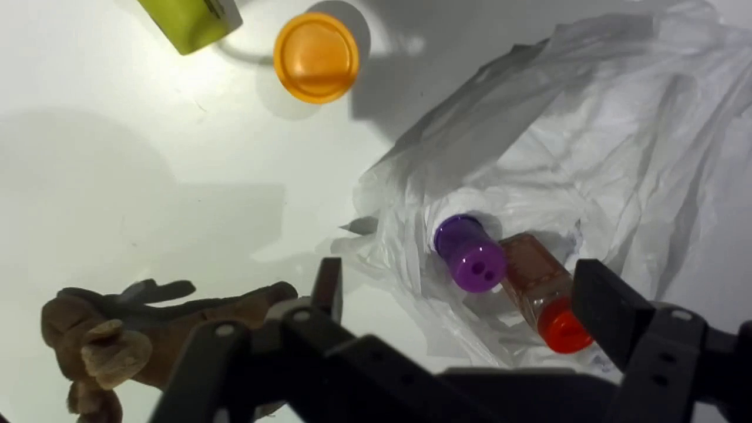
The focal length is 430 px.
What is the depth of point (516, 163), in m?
0.36
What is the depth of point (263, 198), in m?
0.35
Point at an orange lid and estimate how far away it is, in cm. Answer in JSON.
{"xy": [317, 59], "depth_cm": 25.7}
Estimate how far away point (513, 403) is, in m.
0.09
